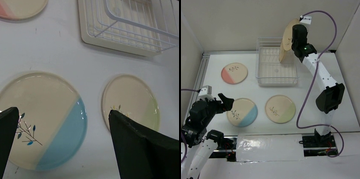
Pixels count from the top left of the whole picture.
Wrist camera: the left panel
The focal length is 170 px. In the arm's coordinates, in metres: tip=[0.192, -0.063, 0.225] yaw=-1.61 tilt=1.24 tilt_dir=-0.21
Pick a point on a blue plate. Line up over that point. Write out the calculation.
Blue plate: at (44, 117)
Going straight down, the gripper lands at: (21, 131)
Gap right in the image ~ 0.046 m
Gap up in the image ~ 0.031 m
Image right, in the arm's axes = (cos(yaw), sin(yaw)) = (cos(-1.61), sin(-1.61)) = (-0.039, -0.999)
Image up, in the arm's axes = (-sin(yaw), cos(yaw)) = (0.999, -0.039)
Move = gap right * image right + gap up * image up = 0.046 * (-0.039, -0.999) + 0.031 * (0.999, -0.039) = (0.029, -0.047) m
Goal = tip + move = (0.192, -0.063) + (0.029, -0.047) = (0.221, -0.110) m
Length of the move = sqrt(0.029**2 + (-0.047)**2) = 0.055 m
Lined up before the move (within 0.02 m)? 0.055 >= 0.02, so no
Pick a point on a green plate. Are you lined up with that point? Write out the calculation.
Green plate: at (131, 100)
Going straight down, the gripper lands at: (21, 131)
Gap right in the image ~ 0.300 m
Gap up in the image ~ 0.100 m
Image right, in the arm's axes = (cos(yaw), sin(yaw)) = (cos(-1.61), sin(-1.61)) = (-0.039, -0.999)
Image up, in the arm's axes = (-sin(yaw), cos(yaw)) = (0.999, -0.039)
Move = gap right * image right + gap up * image up = 0.300 * (-0.039, -0.999) + 0.100 * (0.999, -0.039) = (0.088, -0.304) m
Goal = tip + move = (0.192, -0.063) + (0.088, -0.304) = (0.280, -0.367) m
Length of the move = sqrt(0.088**2 + (-0.304)**2) = 0.316 m
Lined up (within 0.02 m)? 0.316 >= 0.02, so no
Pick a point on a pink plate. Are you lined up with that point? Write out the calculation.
Pink plate: at (6, 2)
Going straight down, the gripper lands at: (21, 131)
Gap right in the image ~ -0.064 m
Gap up in the image ~ 0.289 m
Image right, in the arm's axes = (cos(yaw), sin(yaw)) = (cos(-1.61), sin(-1.61)) = (-0.039, -0.999)
Image up, in the arm's axes = (-sin(yaw), cos(yaw)) = (0.999, -0.039)
Move = gap right * image right + gap up * image up = -0.064 * (-0.039, -0.999) + 0.289 * (0.999, -0.039) = (0.291, 0.053) m
Goal = tip + move = (0.192, -0.063) + (0.291, 0.053) = (0.483, -0.010) m
Length of the move = sqrt(0.291**2 + 0.053**2) = 0.296 m
Lined up (within 0.02 m)? 0.296 >= 0.02, so no
